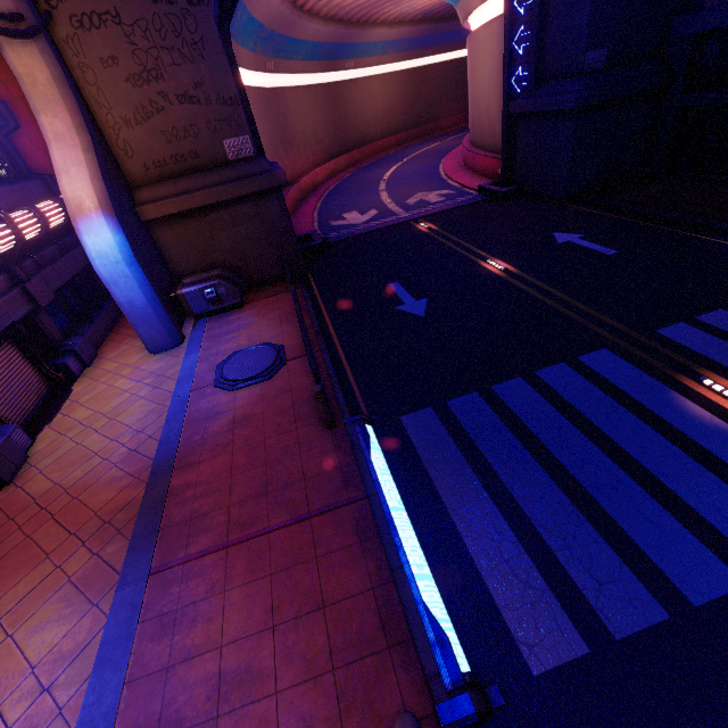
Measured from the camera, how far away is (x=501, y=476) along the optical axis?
6.21 meters

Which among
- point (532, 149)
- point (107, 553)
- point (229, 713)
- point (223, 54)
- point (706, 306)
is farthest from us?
point (532, 149)

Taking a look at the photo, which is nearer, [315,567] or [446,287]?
[315,567]

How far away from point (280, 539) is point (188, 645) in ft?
5.55

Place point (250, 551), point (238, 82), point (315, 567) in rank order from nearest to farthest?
point (315, 567) < point (250, 551) < point (238, 82)

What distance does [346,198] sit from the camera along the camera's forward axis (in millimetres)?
27359

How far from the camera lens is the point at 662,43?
1472cm

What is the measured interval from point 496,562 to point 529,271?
978cm

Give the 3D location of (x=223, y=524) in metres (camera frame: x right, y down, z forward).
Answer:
(-2.42, 2.78, 6.28)

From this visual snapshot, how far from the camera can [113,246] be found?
1027cm

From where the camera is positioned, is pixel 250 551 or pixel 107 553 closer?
pixel 250 551

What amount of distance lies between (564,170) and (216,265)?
15642mm

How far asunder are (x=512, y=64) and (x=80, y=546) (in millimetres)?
24522

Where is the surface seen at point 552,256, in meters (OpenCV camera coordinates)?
(6.53, -3.73, 12.62)

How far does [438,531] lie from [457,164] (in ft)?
99.5

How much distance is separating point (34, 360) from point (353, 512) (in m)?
11.1

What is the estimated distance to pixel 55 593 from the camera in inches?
231

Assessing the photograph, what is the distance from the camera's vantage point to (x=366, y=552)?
541 cm

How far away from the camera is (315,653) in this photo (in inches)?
178

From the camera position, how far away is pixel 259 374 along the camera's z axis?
968 cm

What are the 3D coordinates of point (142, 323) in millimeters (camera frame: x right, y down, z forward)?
(-6966, -1271, 11461)

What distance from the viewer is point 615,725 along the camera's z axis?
370 centimetres

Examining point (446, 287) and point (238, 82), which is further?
point (238, 82)
